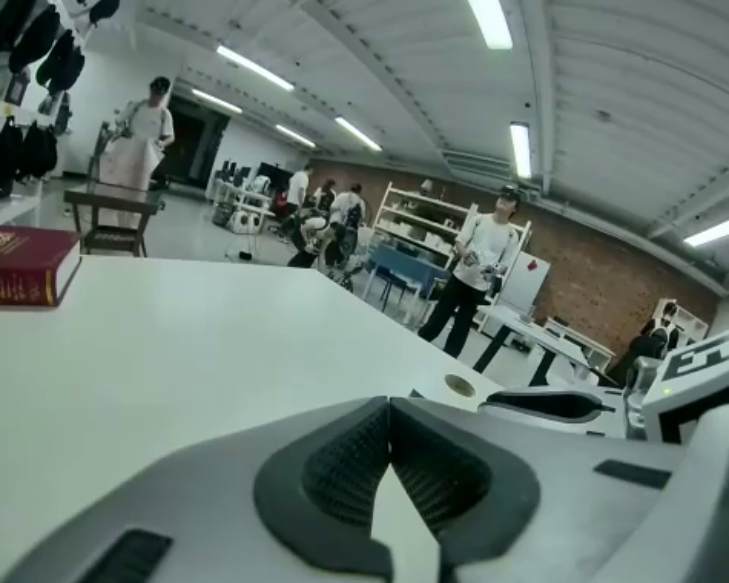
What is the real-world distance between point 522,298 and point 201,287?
3.933m

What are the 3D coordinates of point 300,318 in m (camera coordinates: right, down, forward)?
(-0.114, 0.048, 0.406)

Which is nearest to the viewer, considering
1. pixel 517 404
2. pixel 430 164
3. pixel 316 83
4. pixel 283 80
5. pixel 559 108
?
pixel 517 404

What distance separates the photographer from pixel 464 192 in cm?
419.8

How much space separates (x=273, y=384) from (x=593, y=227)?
4.707 meters

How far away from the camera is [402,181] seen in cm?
484.5

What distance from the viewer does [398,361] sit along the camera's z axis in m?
0.391

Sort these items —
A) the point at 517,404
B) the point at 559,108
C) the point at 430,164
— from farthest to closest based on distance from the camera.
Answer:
the point at 430,164, the point at 559,108, the point at 517,404

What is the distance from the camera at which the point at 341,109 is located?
12.525 ft

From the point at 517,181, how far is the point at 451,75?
223.1cm

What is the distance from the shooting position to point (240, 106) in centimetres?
393.4

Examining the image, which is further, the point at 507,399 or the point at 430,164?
the point at 430,164

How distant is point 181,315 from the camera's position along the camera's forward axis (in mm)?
278

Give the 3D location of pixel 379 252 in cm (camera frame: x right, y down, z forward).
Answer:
(18.7, -48.7, 283.8)

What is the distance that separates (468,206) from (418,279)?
266.9cm

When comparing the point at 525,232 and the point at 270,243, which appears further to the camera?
the point at 270,243

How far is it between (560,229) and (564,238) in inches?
6.86

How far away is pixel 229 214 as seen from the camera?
156.36 inches

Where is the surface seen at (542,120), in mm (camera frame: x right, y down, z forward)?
(1786, -1769, 1621)

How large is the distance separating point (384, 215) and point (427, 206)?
1.006 m

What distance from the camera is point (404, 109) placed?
280.1 cm

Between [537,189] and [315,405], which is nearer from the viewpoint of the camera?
[315,405]

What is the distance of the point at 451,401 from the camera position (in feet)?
1.062
